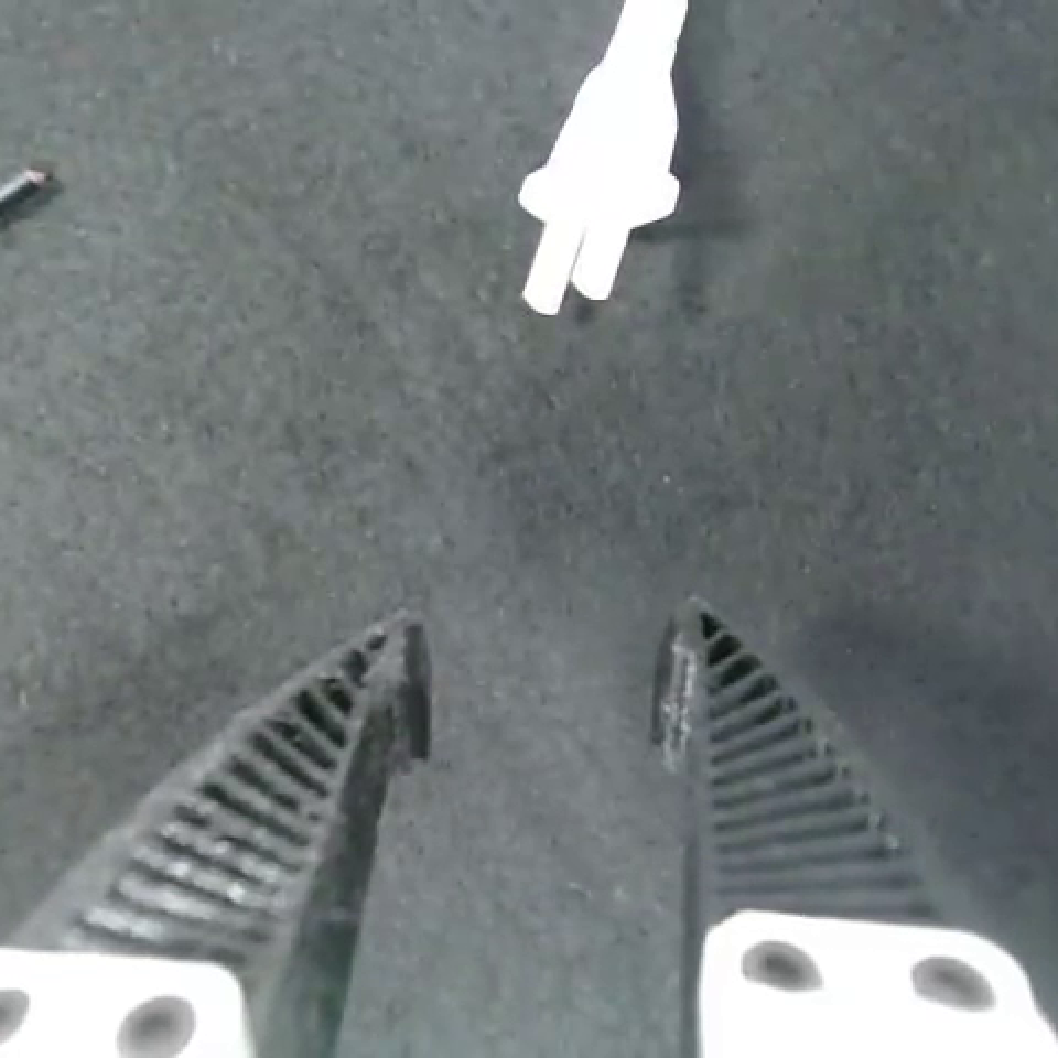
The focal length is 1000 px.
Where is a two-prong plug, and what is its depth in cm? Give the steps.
Position in the image: (605, 162)
Edge pixels: (534, 310), (673, 62)
Apparent span = sqrt((673 - 534)**2 + (310 - 62)**2) = 284 px
Real span ~ 4.1 cm
Distance from the camera = focal length * real span / apparent span = 1000 * 4.1 / 284 = 14.4 cm
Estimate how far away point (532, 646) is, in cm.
15.1
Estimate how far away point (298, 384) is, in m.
0.158
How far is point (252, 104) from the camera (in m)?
0.160
